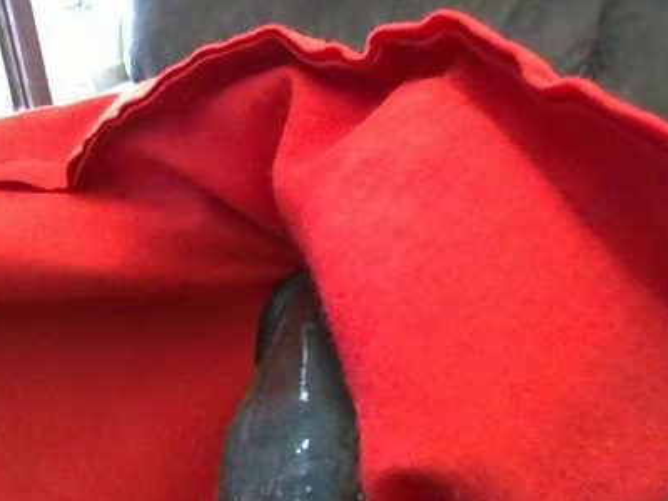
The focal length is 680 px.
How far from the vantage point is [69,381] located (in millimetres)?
98

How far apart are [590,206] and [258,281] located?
0.144 ft

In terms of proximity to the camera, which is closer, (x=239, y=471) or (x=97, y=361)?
(x=239, y=471)

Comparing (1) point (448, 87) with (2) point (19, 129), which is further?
(2) point (19, 129)

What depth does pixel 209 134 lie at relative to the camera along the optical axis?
0.080m

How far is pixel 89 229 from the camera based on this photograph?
0.277 feet

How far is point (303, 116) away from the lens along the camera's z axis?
0.242 feet

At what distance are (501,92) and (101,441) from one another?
0.074 metres

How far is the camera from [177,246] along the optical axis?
0.283ft

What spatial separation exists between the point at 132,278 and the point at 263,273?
0.017m

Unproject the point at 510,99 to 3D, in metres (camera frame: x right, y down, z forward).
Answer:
(0.016, -0.014, 0.064)

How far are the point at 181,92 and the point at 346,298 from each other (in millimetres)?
34

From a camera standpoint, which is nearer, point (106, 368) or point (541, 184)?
point (541, 184)

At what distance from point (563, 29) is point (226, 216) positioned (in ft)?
2.822

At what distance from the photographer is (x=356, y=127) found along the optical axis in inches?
2.73

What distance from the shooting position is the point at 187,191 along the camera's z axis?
0.085 meters

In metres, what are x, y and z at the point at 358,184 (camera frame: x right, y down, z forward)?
(0.002, -0.006, 0.065)

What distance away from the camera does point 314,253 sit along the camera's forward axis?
0.066 metres

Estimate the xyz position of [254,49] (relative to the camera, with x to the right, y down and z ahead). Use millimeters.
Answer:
(-9, -22, 75)

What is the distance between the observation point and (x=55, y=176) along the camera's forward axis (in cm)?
8.6
